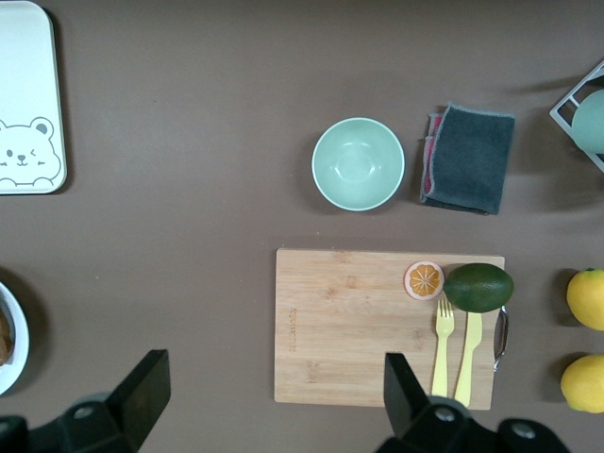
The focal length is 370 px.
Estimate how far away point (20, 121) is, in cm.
53.4
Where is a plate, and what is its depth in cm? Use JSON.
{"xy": [11, 304], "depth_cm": 53.8}
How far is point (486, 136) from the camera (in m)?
0.50
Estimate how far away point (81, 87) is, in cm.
53.0
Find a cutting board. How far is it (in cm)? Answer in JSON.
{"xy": [346, 311], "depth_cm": 53.7}
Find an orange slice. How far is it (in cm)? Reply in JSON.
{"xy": [425, 277], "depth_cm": 52.3}
